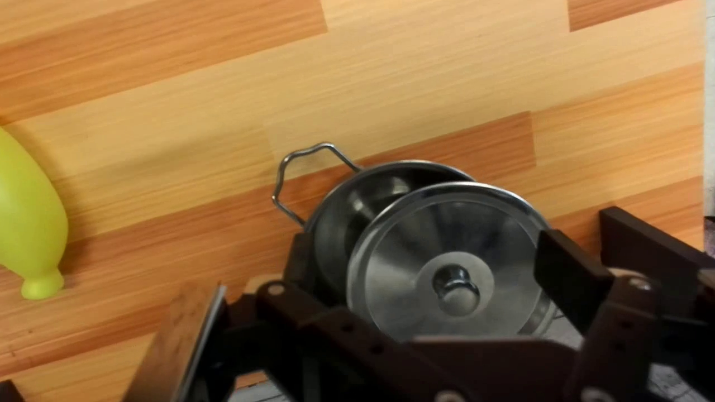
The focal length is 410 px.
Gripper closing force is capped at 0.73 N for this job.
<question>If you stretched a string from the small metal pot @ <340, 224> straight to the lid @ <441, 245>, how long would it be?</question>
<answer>0.049 m</answer>
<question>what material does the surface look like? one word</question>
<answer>wood</answer>
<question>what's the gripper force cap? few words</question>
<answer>0.73 N</answer>
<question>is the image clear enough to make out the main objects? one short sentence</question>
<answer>Yes, it's a bit soft but the main objects are easy to make out.</answer>
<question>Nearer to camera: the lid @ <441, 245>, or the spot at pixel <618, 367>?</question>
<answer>the spot at pixel <618, 367></answer>
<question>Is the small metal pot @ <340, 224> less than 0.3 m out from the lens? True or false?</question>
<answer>true</answer>
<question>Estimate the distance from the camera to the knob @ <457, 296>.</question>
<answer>0.173 m</answer>
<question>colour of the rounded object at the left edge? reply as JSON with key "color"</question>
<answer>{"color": "yellow-green"}</answer>
